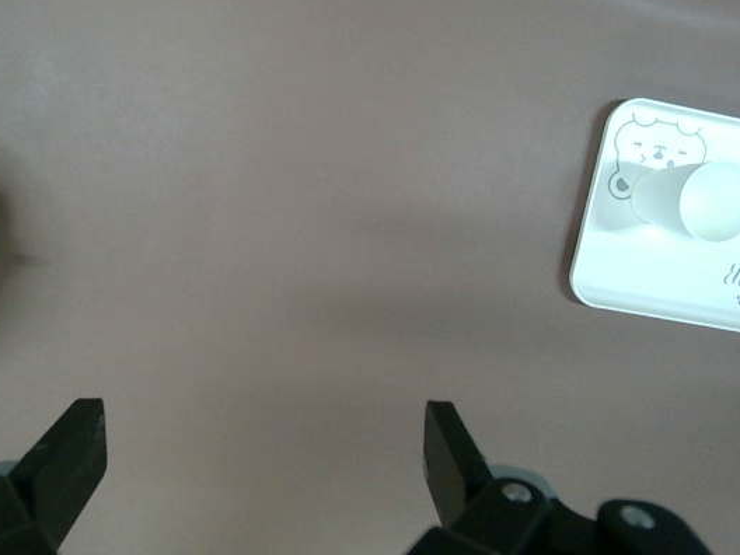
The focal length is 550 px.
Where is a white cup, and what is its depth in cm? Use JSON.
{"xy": [694, 201], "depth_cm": 48.3}
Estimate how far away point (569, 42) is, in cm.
55.3
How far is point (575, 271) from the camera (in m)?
0.57
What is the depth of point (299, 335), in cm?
56.9
